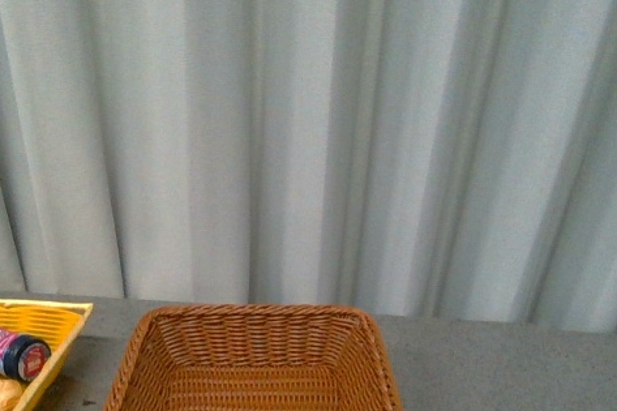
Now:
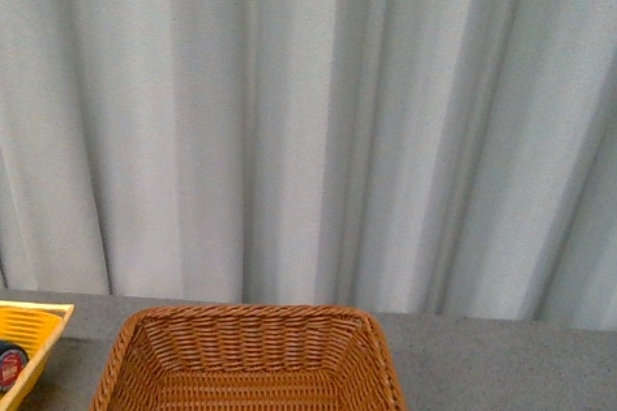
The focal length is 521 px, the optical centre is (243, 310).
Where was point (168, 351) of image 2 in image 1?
[180, 347]
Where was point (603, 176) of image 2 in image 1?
[587, 186]
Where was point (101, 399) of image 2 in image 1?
[119, 386]
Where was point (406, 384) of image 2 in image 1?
[401, 378]
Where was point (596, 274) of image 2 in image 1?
[583, 278]
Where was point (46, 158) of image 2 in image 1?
[68, 169]
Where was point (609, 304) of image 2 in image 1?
[596, 306]
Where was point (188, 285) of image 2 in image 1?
[198, 288]
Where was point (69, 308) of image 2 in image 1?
[89, 306]
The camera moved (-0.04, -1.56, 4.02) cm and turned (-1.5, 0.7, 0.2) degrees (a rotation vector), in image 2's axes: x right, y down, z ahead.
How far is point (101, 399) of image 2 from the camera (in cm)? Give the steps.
In image 1: (119, 386)
Lens distortion: small
With the camera's turn undone = (119, 386) rotated by (1.5, -0.7, -0.2) degrees = (113, 373)
Parallax in y = 373 − 399 = -26 px
Pixels from centre = 373 − 310 = 63 px
Depth = (focal length × move down − pixels from centre × move ahead) ÷ parallax = (521 × (-1.56) − 63 × 4.02) ÷ (-26) = (-812.76 − 253.26) ÷ (-26) = -1066.02 ÷ (-26) = 41.0 cm
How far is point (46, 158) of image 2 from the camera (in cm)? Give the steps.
In image 1: (68, 169)
Lens distortion: small
With the camera's turn undone = (68, 169) rotated by (1.5, -0.7, -0.2) degrees = (59, 154)
Parallax in x = 59 − 46 = 13 px
Pixels from centre = 59 − 243 = -184 px
Depth = (focal length × move right − pixels from centre × move ahead) ÷ parallax = (521 × (-0.04) − (-184) × 4.02) ÷ 13 = (-20.84 − (-739.68)) ÷ 13 = 718.84 ÷ 13 = 55.3 cm
